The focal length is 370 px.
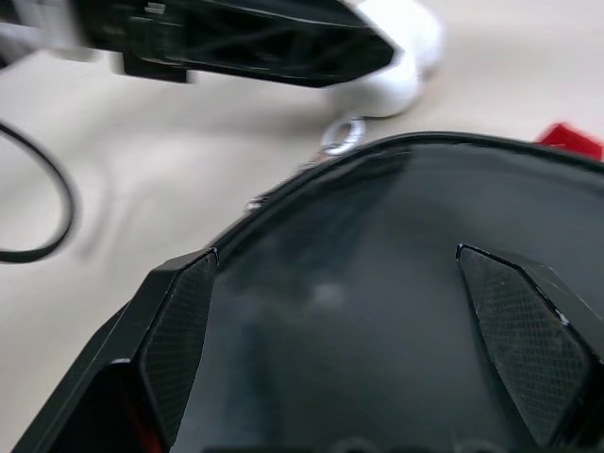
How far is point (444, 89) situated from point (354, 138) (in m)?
0.053

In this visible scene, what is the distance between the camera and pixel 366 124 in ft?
0.588

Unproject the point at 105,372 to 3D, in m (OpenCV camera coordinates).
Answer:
(-0.030, 0.023, 0.057)

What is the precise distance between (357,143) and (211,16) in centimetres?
8.6

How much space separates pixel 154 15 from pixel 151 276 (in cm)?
8.4

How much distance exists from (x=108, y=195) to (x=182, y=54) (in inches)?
4.82

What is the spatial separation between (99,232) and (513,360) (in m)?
0.188

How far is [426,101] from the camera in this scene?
0.179 meters

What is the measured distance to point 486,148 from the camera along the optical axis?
0.130 metres

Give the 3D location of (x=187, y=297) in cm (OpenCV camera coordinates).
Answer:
(-2.3, 1.5, 7.7)

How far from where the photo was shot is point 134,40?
117 mm

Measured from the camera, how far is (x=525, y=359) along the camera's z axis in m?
0.073

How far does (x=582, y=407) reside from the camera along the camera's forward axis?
59 millimetres

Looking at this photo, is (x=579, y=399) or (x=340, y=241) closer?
(x=579, y=399)

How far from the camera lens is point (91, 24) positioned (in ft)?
0.383

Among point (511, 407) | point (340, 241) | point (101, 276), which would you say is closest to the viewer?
point (511, 407)

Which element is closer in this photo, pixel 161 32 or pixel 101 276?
pixel 161 32

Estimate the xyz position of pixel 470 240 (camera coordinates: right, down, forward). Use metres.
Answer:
(0.048, 0.004, 0.104)

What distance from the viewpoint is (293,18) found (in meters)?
0.108

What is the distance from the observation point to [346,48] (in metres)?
0.116

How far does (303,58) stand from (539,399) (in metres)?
0.107

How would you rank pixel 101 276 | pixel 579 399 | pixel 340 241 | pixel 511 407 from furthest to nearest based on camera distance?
pixel 101 276, pixel 340 241, pixel 511 407, pixel 579 399
